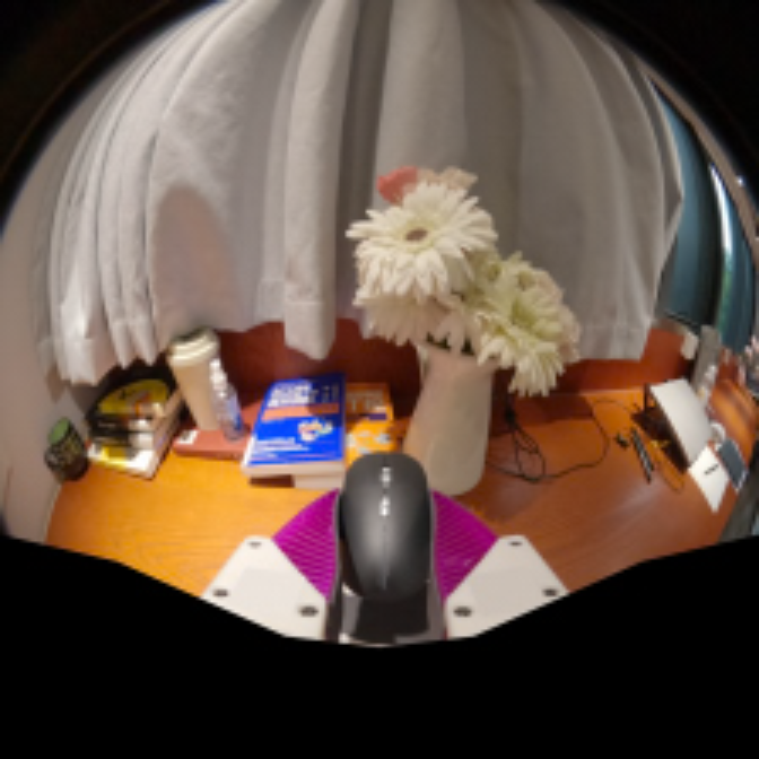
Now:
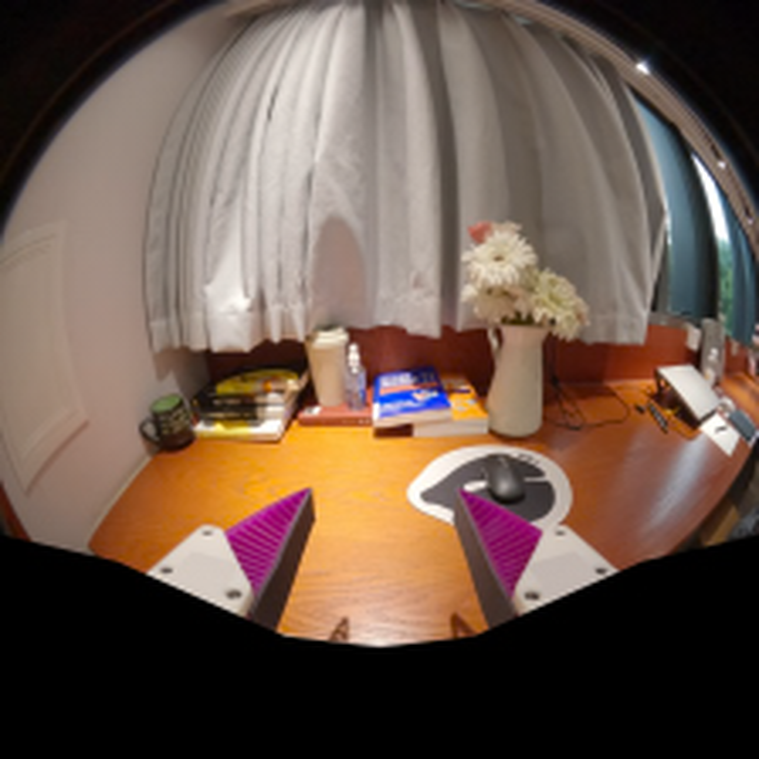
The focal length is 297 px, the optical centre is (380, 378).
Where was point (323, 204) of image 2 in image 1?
[163, 173]
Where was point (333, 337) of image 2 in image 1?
[193, 350]
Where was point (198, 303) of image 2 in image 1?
[55, 327]
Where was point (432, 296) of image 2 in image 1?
[308, 296]
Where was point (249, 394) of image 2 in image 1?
[124, 418]
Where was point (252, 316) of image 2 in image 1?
[92, 342]
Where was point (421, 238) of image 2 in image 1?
[295, 201]
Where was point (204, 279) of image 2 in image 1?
[59, 297]
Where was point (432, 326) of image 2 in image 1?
[310, 343]
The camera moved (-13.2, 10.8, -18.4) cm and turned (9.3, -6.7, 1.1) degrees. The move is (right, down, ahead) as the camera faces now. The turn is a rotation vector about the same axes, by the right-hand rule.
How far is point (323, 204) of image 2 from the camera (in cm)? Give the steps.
In image 1: (163, 173)
Lens distortion: too large to triangulate
Depth ≈ 45.3 cm
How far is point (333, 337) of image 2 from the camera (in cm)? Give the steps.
In image 1: (193, 350)
Lens distortion: too large to triangulate
Depth ≈ 57.7 cm
